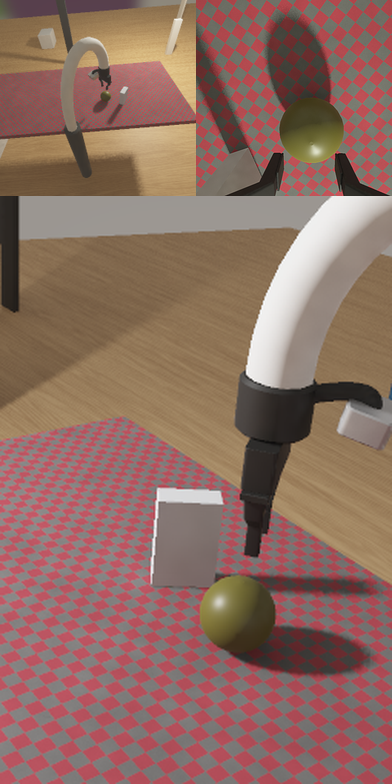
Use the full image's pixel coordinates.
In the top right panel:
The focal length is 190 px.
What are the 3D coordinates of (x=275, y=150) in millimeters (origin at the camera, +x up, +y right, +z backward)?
(-67, -23, -242)

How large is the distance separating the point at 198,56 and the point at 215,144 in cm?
10.9

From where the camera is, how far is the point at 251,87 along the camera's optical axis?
22.7 centimetres

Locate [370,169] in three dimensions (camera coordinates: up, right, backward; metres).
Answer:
(-0.092, 0.098, -0.237)

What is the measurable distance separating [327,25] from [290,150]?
5.40 inches

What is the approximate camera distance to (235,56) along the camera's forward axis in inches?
8.70

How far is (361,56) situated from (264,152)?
0.550 feet

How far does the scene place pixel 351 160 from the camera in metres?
0.236

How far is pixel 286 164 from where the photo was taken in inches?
9.65

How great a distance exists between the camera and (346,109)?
0.731 ft

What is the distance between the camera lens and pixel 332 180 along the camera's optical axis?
0.244 metres

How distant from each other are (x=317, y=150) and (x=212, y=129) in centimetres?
14.6

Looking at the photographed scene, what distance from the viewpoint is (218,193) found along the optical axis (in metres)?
0.165

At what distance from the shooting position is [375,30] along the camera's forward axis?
0.660ft
